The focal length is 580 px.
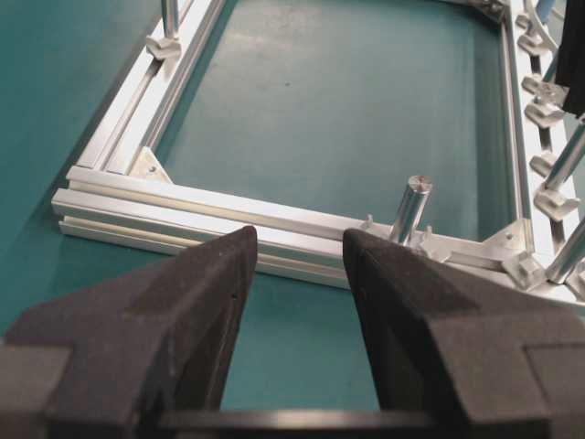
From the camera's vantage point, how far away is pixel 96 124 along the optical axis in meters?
0.414

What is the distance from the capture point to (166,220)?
33.5 cm

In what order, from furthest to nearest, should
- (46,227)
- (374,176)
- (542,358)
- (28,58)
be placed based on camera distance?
(28,58)
(374,176)
(46,227)
(542,358)

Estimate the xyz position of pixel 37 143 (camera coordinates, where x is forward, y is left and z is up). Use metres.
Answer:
(0.399, 0.168, 0.050)

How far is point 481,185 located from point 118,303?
1.193ft

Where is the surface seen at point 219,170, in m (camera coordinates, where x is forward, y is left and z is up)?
(0.396, 0.042, 0.031)

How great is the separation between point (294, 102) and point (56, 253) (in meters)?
0.207

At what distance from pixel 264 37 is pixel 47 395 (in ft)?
1.519

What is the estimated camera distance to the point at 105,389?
6.6cm

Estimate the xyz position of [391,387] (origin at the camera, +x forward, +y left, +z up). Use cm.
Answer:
(11.6, -2.2, -3.4)

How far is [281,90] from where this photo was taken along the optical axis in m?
0.453

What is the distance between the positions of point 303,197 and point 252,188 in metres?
0.034

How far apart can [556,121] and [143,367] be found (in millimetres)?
414

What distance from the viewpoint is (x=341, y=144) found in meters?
0.421

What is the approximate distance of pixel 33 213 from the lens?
362 mm

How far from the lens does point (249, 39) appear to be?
491 mm

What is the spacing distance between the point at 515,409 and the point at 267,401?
0.250m

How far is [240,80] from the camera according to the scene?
0.457m

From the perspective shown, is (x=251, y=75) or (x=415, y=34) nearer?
(x=251, y=75)

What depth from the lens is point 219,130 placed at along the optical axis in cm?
42.0

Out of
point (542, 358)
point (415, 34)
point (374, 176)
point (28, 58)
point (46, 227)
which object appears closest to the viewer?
point (542, 358)

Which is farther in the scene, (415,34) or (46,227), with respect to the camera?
(415,34)
